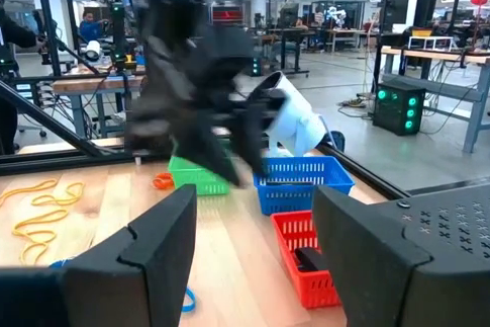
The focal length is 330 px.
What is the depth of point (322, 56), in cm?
521.6
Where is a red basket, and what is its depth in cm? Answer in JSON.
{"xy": [295, 231], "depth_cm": 42.3}
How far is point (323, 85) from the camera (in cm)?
476.9
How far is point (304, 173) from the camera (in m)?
0.60
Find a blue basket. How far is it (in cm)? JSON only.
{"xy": [317, 169], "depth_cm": 59.8}
